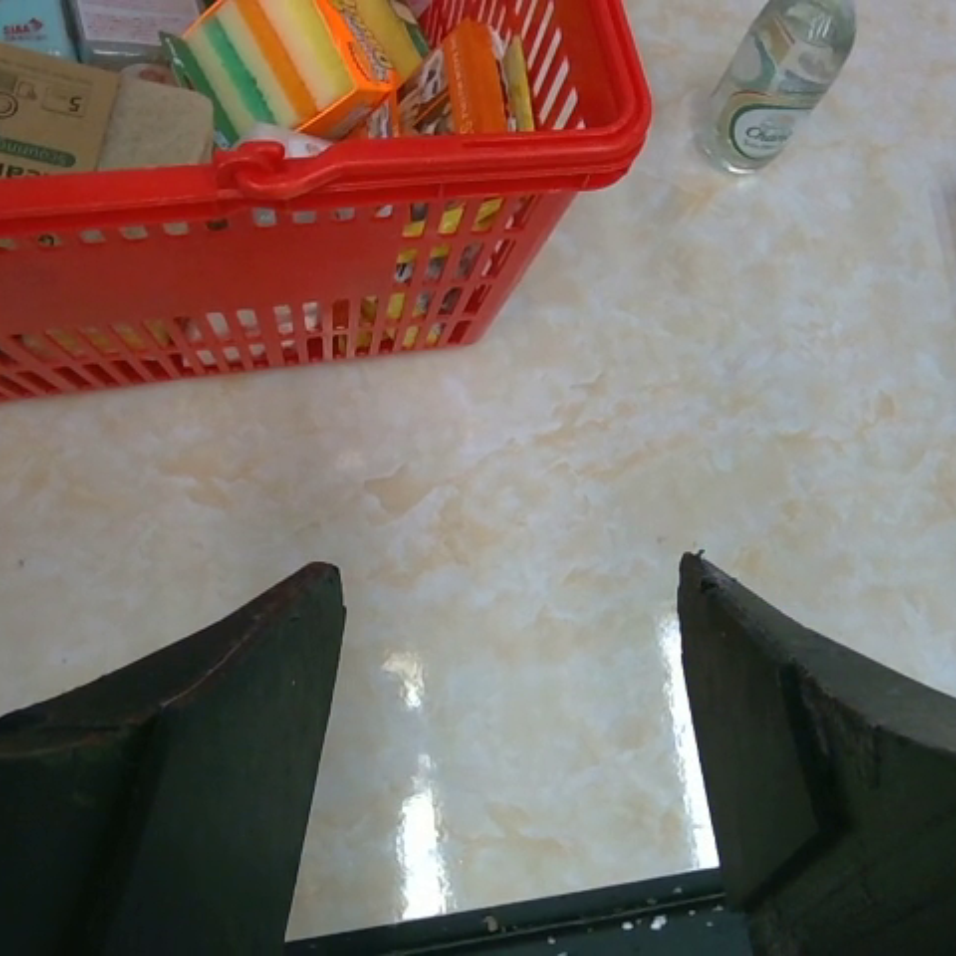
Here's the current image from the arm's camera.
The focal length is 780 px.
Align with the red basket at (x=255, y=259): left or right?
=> left
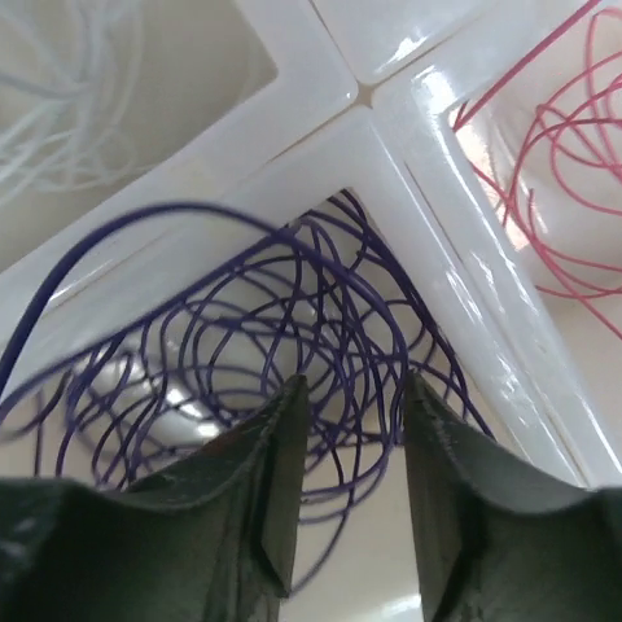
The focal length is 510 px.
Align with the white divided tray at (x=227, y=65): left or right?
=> left
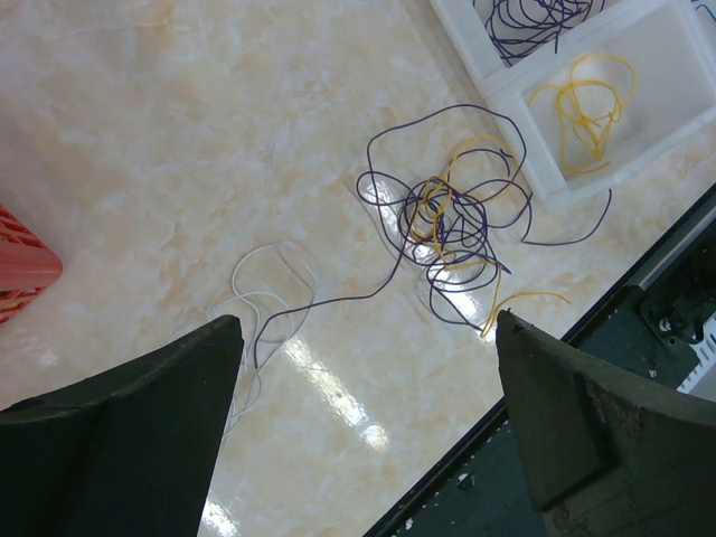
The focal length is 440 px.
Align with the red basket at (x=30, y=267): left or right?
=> left
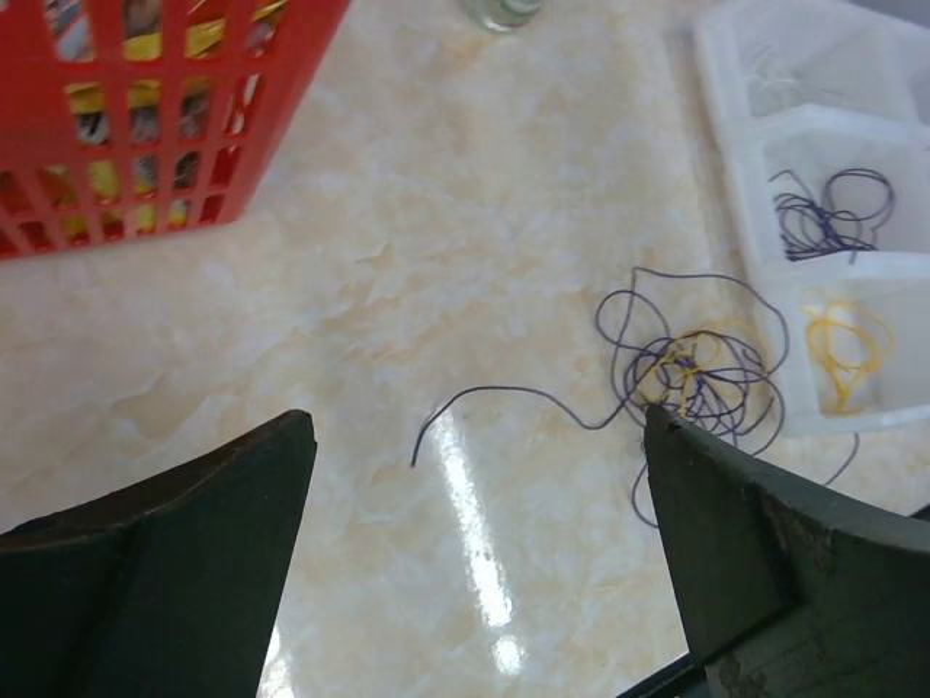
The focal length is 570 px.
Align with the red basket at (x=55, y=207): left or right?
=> left
